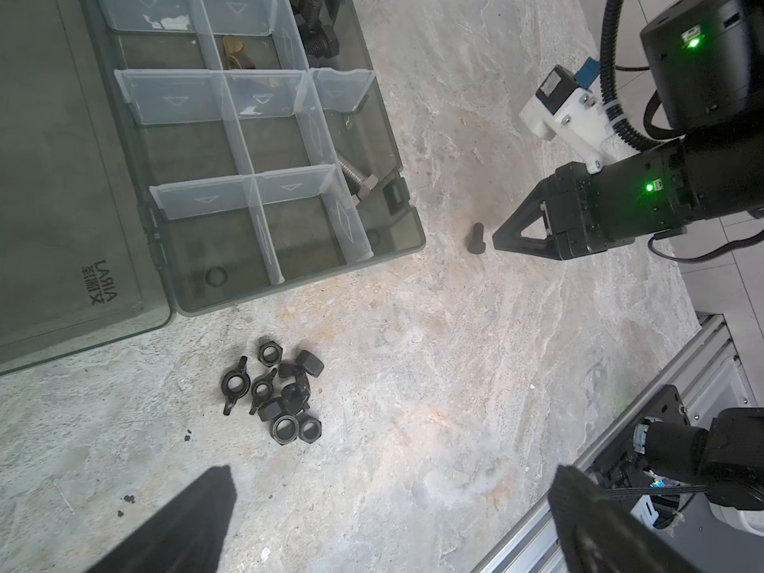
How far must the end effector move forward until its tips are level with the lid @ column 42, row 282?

The lid @ column 42, row 282 is 14.3 cm ahead.

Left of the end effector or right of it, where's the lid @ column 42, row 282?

Pretty sure it's left.

